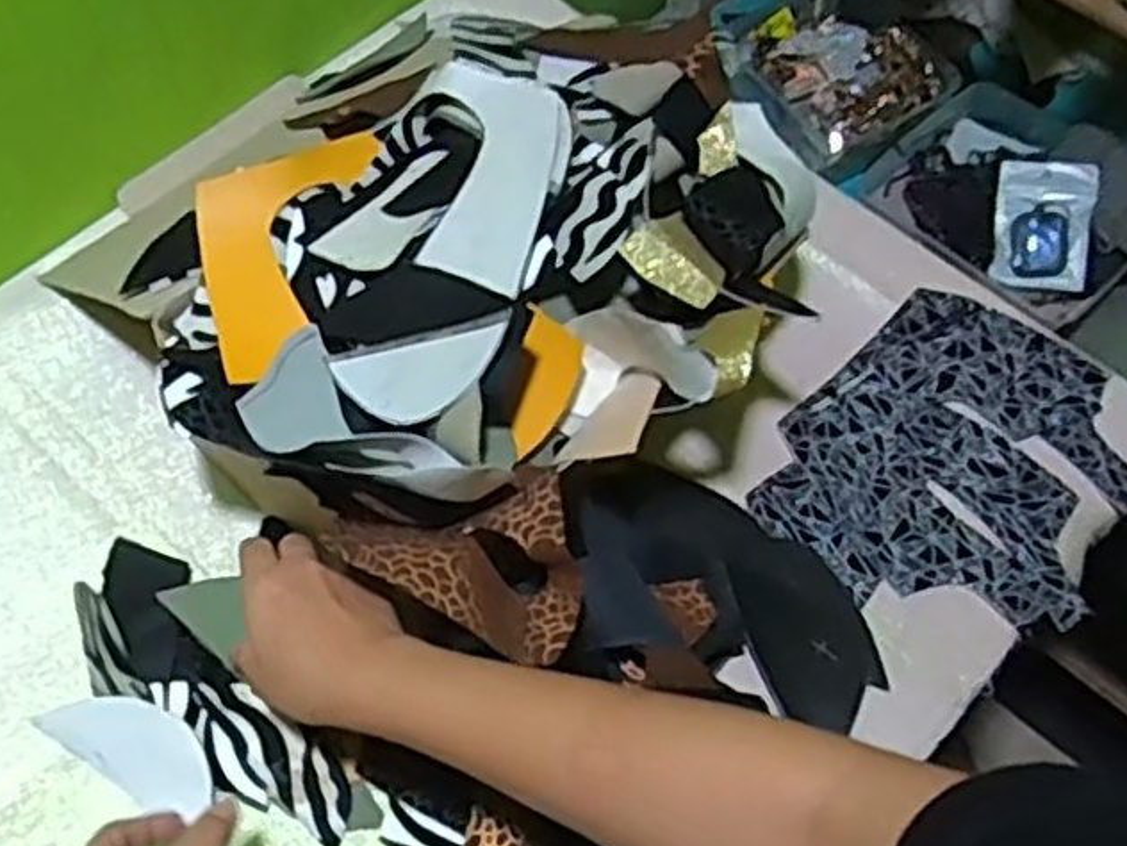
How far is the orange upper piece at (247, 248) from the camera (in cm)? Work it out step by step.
Opposite edges: (336, 139), (236, 385)
Actual size ≈ 14.2 cm
Size in the image = √((336 - 236)² + (385 - 139)²) = 266 px
Focal length ≈ 1120 px
Depth = focal length · actual size / size in the image = 1120 · 14.2 / 266 = 59.8 cm
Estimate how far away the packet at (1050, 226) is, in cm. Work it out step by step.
Opposite edges: (1047, 160), (1047, 293)
Actual size ≈ 10.4 cm
Size in the image = 293 - 160 = 133 px
Depth = focal length · actual size / size in the image = 1120 · 10.4 / 133 = 87.6 cm
